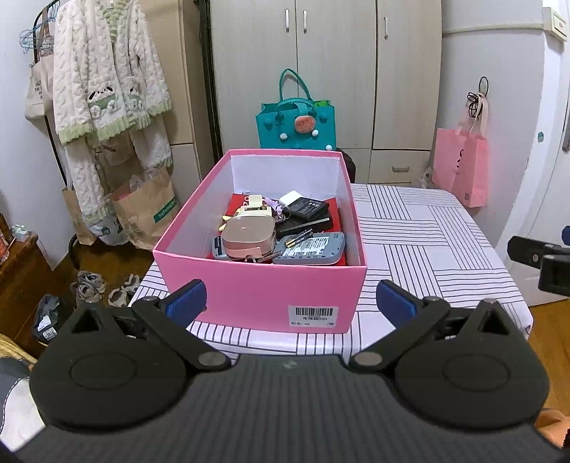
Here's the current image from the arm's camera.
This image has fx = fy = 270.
Pick the nearer of point column 115, row 305 and point column 203, row 173. Answer in JSON.
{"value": "point column 115, row 305"}

Give the 3D distance separating point column 158, row 410 and point column 203, row 173. Use inches. A rough figure will do. Answer in JSON.
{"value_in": 57}

camera to point column 143, row 161 distance pls
Use inches. A rough figure will do. Answer in JSON.
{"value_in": 46}

What's the distance to point column 145, row 133 from the camera position in inches? A rough figure will do. Answer in JSON.
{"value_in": 43}

Which one is less deep in the scene, point column 175, row 100 or point column 143, row 403? Answer in JSON.
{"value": "point column 143, row 403"}

Please compute the straight-line distance between point column 143, row 403 and point column 115, row 305. Use inches. A rough figure will do. Answer in JSON.
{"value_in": 50}

